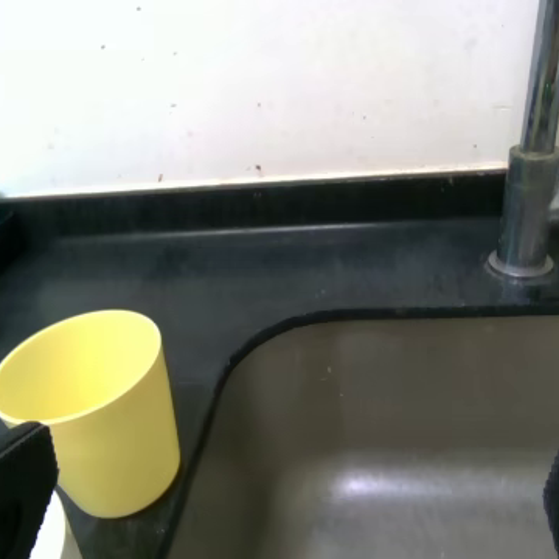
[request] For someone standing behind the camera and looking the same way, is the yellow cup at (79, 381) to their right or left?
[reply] left
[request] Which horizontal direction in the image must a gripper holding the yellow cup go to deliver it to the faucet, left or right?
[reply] right
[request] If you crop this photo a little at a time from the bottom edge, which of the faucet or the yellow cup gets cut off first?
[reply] the yellow cup
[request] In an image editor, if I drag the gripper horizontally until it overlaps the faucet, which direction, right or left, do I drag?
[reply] right
